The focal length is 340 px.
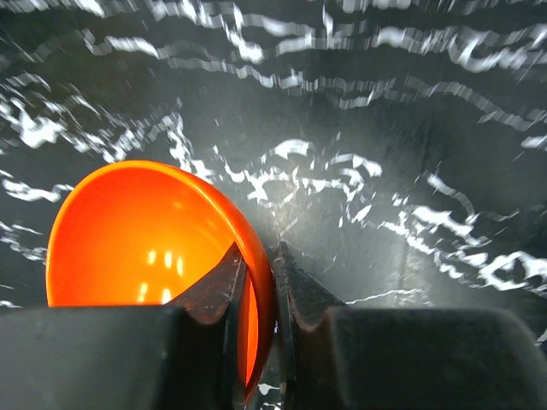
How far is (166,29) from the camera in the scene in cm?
28.4

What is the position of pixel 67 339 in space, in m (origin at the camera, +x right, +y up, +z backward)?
(-0.019, -0.013, -0.032)

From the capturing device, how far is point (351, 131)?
9.65 inches

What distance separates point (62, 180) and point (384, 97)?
0.861ft

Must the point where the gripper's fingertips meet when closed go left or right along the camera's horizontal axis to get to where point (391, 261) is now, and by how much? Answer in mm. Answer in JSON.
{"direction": "right", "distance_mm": 86}

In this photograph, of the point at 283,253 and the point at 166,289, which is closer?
the point at 283,253

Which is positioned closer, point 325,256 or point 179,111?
point 325,256

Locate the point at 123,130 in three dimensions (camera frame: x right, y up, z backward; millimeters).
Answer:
(-118, 63, -273)

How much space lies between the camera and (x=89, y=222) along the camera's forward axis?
154 millimetres

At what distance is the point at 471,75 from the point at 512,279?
0.145 m

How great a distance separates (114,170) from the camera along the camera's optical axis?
0.137 meters

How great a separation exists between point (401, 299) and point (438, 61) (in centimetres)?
17.5

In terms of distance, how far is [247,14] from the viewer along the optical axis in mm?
275

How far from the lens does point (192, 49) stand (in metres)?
0.276

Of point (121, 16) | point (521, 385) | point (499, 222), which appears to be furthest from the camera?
point (121, 16)

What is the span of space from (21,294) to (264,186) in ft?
0.686

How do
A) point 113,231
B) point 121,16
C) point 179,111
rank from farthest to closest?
point 121,16 > point 179,111 > point 113,231

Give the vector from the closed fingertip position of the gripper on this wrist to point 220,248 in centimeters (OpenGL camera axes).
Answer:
(-1.9, 0.0, -0.3)

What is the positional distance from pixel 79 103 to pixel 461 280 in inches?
12.81

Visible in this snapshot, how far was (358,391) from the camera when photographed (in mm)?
30

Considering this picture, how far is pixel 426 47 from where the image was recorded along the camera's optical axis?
9.78 inches

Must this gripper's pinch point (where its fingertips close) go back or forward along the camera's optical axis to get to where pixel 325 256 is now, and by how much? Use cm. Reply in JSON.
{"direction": "forward", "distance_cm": 8.3}

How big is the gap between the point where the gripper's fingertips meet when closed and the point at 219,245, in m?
0.021

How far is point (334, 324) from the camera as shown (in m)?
0.037

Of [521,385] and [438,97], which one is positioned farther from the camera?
[438,97]

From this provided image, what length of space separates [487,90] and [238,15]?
0.658 ft

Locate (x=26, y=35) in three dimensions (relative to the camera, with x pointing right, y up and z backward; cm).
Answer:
(-22.1, 15.8, -30.5)
